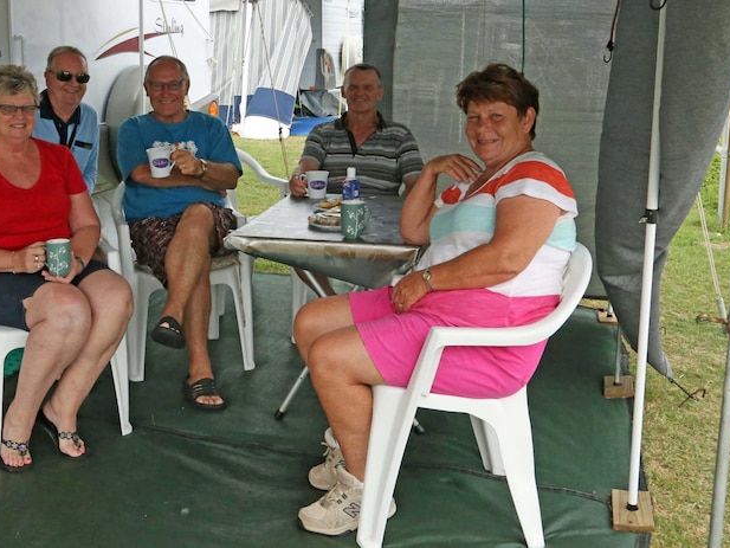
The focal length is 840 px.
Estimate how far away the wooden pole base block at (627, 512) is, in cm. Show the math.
Opposite edges: (610, 511), (653, 511)
Actual span: about 11.4 cm
Span in the image = 653 - 610 = 43 px
Depth = focal length * actual span / span in the image = 840 * 11.4 / 43 = 222.7 cm
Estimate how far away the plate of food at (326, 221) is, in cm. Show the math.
Opposite edges: (307, 221), (340, 221)
Actual span: about 10.1 cm
Span in the image = 340 - 307 = 33 px
Depth = focal length * actual span / span in the image = 840 * 10.1 / 33 = 257.1 cm
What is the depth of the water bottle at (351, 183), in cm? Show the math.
Opposite edges: (350, 167), (350, 200)
Actual span: about 10.4 cm
Span in the image = 200 - 167 = 33 px
Depth = focal length * actual span / span in the image = 840 * 10.4 / 33 = 264.7 cm
